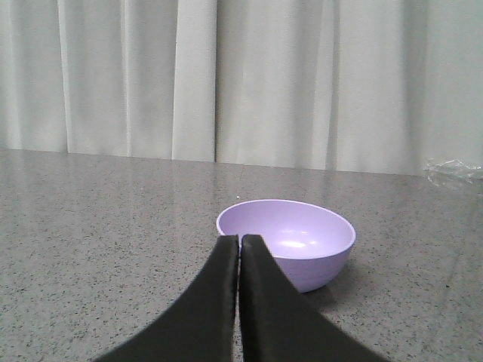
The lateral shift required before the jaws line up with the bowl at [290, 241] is 5.7 centimetres to the right.
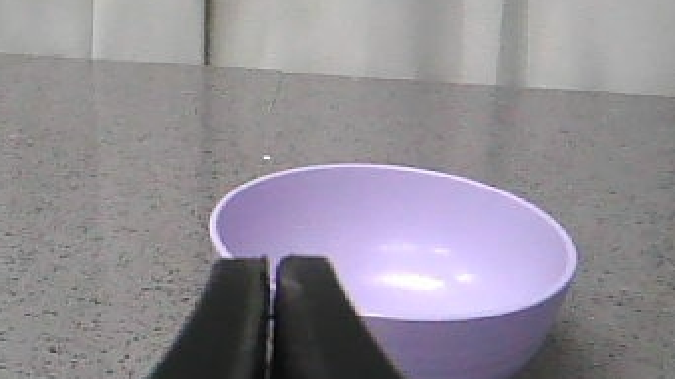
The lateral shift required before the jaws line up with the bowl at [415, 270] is 6.1 centimetres to the right.
